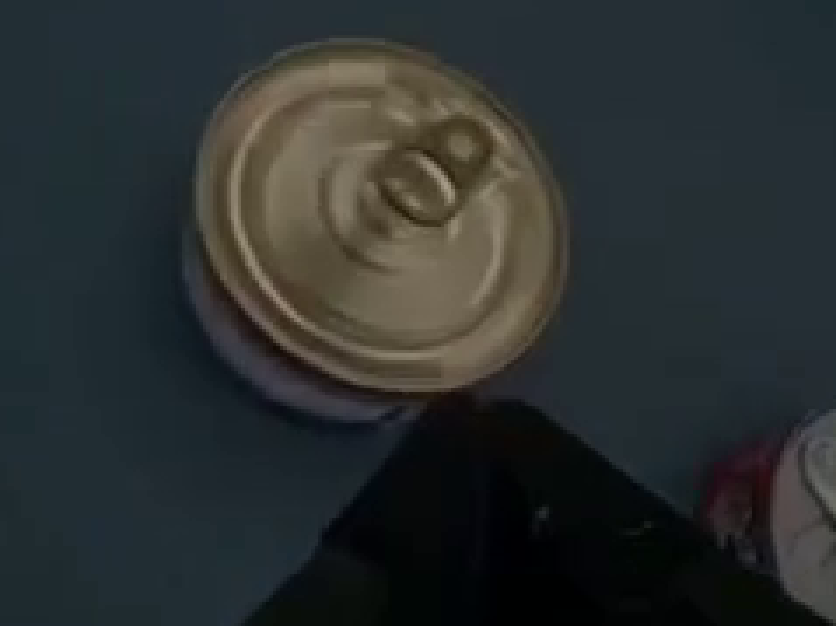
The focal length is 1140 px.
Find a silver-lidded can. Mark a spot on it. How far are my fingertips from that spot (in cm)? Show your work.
Where the fingertips would meet: at (497, 461), depth ≈ 11.0 cm
Silver-lidded can: at (379, 250), depth ≈ 24.3 cm
Ahead = object depth − fingertip depth = 24.3 − 11.0 = 13.3 cm
Right of the fingertips ≈ -1.3 cm
Down from the fingertips ≈ -2.2 cm
Total distance = √(ahead² + right² + down²) = √(13.3² + (-1.3)² + (-2.2)²) = 13.5 cm
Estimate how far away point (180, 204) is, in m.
0.278
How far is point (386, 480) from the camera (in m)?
0.086
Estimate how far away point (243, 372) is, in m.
0.245
